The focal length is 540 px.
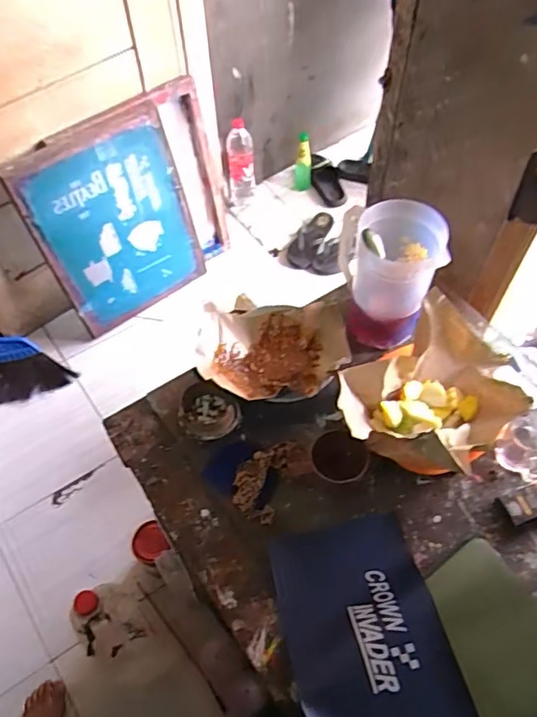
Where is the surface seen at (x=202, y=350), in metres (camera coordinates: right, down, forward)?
(-0.107, -0.010, 0.893)

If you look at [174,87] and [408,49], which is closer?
[408,49]

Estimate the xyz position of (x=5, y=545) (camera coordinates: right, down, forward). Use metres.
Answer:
(-0.755, 0.538, 1.500)

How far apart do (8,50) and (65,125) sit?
211mm

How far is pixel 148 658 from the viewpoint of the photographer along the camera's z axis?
49.16 inches

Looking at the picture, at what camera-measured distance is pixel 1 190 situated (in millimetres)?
1553

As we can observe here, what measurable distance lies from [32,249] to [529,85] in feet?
4.682

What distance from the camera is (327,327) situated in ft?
3.128

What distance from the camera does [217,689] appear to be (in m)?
1.181

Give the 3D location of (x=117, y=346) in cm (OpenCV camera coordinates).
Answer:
(-53.1, -3.2, 193.2)

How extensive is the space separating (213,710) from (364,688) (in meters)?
0.729

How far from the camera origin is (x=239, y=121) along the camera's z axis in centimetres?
209.1

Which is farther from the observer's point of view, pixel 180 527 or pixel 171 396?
pixel 171 396

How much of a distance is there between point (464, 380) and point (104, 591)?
0.840 meters

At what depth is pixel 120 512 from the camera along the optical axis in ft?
4.998

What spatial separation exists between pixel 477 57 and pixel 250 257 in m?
1.387

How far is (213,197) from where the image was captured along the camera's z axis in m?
2.078

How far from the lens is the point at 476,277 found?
1.031 m

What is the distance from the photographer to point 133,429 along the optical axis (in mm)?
907

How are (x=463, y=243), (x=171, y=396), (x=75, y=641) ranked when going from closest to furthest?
1. (x=171, y=396)
2. (x=463, y=243)
3. (x=75, y=641)

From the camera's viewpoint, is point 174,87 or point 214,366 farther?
point 174,87

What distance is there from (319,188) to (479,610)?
206.8cm

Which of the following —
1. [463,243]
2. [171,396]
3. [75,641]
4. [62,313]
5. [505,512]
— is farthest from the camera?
[62,313]
